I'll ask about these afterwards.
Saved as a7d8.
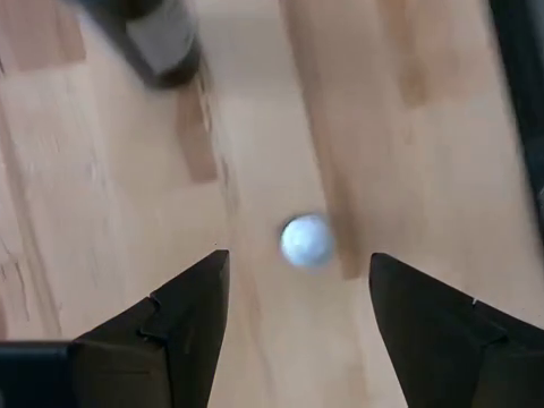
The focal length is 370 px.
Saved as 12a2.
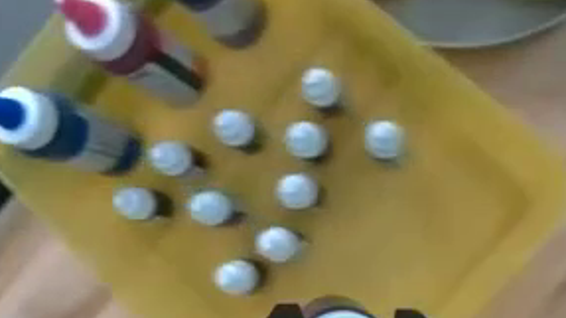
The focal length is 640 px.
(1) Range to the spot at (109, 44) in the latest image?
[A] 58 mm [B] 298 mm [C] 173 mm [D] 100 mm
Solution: [B]
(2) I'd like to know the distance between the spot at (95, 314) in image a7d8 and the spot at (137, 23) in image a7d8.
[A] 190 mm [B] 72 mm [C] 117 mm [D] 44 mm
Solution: [C]
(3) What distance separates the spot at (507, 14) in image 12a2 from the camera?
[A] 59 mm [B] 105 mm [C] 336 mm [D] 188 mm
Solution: [C]
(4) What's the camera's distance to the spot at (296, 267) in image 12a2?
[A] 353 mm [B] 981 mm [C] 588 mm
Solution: [A]
